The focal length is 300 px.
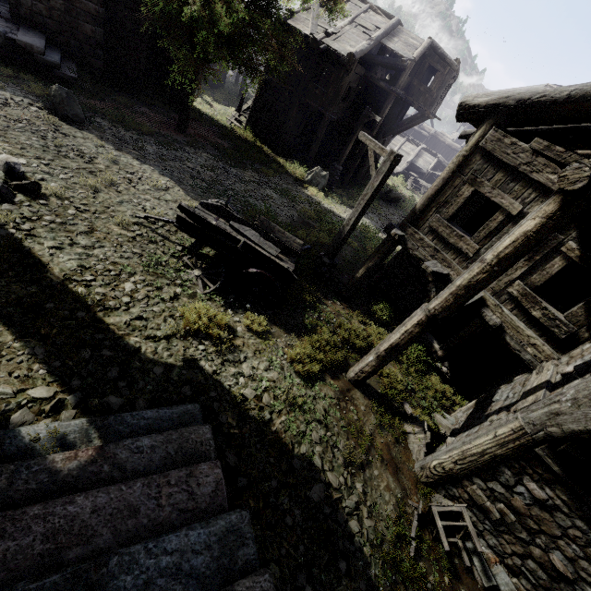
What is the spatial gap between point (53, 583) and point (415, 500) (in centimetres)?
532

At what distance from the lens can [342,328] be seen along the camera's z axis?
8273 mm

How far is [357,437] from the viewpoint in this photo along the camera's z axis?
5.78 meters

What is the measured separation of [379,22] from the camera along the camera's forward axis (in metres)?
18.3

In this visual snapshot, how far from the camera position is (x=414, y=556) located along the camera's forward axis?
4516 millimetres

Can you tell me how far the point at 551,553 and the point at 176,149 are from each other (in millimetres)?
15864

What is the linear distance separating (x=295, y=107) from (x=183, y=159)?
403 inches

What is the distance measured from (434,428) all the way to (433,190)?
5.75 metres

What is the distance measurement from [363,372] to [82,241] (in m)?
6.61

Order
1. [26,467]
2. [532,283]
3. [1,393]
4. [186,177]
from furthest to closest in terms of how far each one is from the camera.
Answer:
[186,177], [532,283], [1,393], [26,467]

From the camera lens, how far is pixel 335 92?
17844 mm

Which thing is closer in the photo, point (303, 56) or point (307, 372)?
point (307, 372)

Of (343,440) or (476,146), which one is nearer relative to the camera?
(343,440)

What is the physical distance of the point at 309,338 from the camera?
700 centimetres

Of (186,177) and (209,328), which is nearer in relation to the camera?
(209,328)

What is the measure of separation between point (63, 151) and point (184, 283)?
5.97 meters

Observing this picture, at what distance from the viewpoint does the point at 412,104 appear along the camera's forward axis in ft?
77.6

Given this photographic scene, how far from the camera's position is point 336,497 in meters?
4.55

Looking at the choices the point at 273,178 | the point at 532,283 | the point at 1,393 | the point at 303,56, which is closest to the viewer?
the point at 1,393

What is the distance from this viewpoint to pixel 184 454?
3.62m

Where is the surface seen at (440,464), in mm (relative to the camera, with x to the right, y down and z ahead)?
(2671, 3114, 5461)

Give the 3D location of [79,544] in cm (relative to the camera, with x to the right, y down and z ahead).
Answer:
(-184, 213, 253)

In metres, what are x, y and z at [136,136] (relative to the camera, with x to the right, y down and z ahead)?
(-6.45, -6.45, 11.97)
